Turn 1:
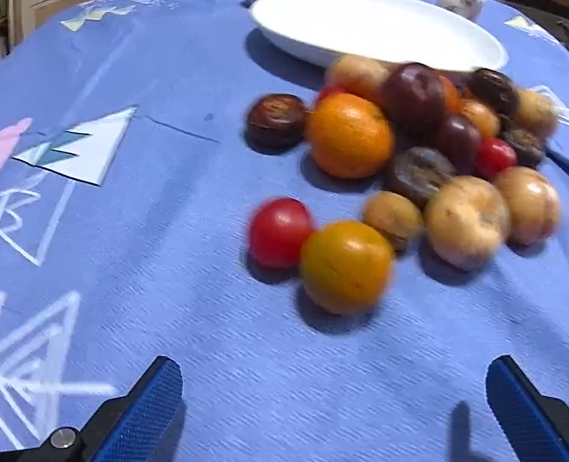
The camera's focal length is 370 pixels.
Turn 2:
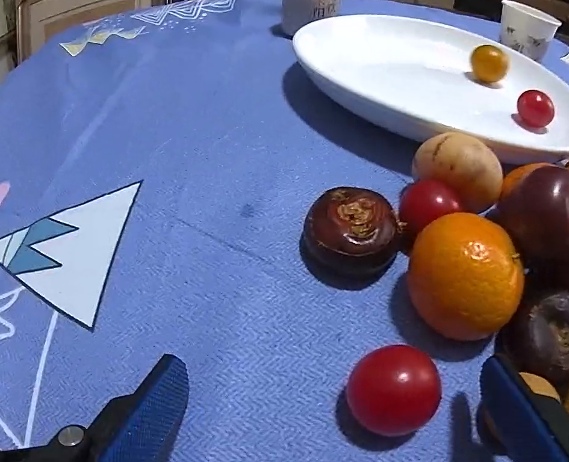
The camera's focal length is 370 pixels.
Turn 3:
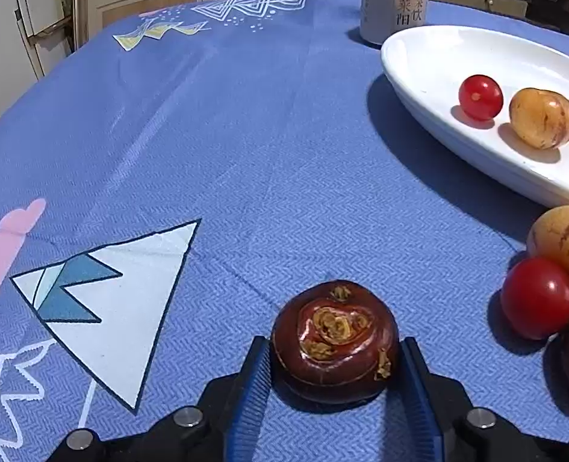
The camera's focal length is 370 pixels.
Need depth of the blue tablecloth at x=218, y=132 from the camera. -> 226mm
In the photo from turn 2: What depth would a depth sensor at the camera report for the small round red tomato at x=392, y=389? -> 94mm
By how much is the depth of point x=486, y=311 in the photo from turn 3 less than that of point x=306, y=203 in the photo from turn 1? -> 66mm
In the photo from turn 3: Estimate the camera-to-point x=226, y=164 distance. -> 201mm
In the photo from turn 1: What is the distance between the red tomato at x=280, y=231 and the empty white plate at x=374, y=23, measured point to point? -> 347mm
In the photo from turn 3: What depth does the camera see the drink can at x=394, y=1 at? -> 281mm
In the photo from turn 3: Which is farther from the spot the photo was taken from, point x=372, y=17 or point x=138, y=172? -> point x=372, y=17
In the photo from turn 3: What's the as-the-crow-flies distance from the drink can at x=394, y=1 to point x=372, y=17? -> 29mm
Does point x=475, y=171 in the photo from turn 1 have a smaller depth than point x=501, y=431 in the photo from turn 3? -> no
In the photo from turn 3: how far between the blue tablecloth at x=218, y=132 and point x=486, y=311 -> 181mm
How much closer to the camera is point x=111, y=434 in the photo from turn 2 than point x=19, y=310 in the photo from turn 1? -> 83mm
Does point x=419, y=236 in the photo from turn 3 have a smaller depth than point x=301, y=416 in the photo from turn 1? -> no
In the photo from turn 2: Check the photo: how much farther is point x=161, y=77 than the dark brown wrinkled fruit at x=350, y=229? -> 155mm
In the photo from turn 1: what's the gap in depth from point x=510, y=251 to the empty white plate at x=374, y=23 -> 203mm
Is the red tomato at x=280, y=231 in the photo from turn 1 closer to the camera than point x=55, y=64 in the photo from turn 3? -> yes
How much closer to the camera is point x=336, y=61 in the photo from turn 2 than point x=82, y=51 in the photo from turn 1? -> 72mm
